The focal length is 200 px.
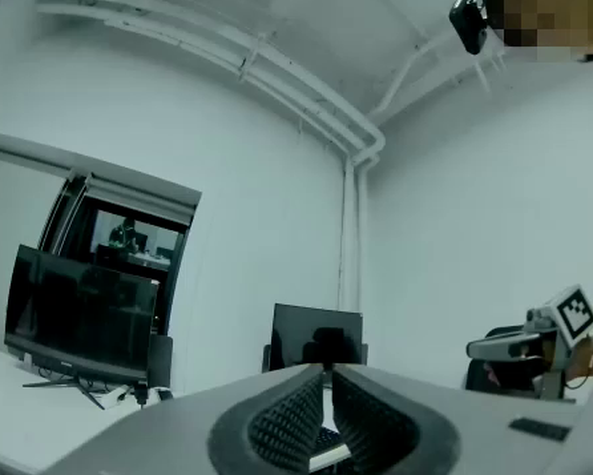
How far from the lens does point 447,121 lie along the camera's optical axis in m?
1.396

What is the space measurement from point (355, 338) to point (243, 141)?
1.536 meters

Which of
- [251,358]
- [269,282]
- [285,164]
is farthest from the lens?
[285,164]

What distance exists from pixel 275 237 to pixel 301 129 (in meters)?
1.106

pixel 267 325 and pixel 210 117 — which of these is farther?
pixel 210 117

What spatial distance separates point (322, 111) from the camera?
1.530m

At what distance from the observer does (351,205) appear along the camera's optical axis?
172.8 cm

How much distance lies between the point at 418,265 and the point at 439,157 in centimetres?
94.0

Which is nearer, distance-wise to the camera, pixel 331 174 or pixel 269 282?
pixel 269 282

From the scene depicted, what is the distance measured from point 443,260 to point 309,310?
0.984 m

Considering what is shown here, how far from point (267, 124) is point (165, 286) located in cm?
140.9

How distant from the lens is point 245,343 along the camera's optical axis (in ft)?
3.265

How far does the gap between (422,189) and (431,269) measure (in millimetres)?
678

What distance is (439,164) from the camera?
1.371m

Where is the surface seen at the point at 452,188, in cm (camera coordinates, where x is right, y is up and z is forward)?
(114.8, 40.2, 123.0)

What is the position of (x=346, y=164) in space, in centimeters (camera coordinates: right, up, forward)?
(46.9, 71.9, 187.1)

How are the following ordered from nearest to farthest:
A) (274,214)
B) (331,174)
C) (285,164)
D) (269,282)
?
(269,282) < (274,214) < (285,164) < (331,174)

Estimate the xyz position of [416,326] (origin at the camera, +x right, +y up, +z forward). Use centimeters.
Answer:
(83.1, -61.3, 115.2)

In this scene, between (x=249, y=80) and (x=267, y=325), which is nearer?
(x=267, y=325)

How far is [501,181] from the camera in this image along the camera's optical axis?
0.931 meters

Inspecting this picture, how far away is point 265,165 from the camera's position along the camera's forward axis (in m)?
1.441

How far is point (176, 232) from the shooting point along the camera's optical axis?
1191 mm

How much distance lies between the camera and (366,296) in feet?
4.821
